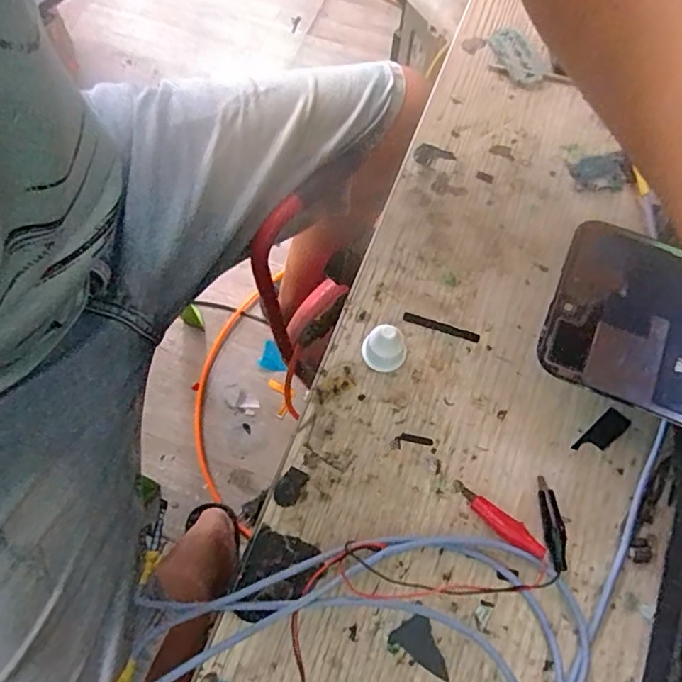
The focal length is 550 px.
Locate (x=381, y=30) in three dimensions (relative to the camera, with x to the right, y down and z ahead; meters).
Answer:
(0.092, -0.715, 1.278)

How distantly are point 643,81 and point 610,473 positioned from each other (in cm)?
15.4

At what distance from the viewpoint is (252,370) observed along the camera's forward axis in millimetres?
1030

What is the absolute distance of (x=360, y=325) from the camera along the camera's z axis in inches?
10.17

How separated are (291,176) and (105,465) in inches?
12.97

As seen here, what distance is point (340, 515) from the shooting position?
22.9 cm

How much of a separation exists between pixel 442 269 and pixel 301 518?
0.134 metres

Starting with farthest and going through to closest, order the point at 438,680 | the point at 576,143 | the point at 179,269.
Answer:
the point at 179,269 > the point at 576,143 > the point at 438,680

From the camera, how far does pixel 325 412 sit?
24.4cm

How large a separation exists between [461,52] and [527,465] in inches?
9.09

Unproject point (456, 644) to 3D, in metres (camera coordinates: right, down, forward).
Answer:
(0.045, 0.117, 0.213)

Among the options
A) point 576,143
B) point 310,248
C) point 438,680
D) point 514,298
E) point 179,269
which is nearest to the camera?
point 438,680

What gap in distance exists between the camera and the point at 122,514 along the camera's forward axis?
1.559 feet

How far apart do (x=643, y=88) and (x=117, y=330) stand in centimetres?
43.7

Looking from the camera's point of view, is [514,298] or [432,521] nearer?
[432,521]

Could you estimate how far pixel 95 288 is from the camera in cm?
46.7

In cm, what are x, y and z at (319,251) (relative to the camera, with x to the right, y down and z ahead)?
(-3.0, -12.4, 76.4)

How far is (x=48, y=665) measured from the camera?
1.307ft

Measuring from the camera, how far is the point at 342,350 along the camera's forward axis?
0.254m

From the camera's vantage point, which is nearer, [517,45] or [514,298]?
[514,298]

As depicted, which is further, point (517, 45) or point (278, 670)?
point (517, 45)

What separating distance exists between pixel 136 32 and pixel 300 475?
1407 millimetres

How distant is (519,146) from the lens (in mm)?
295
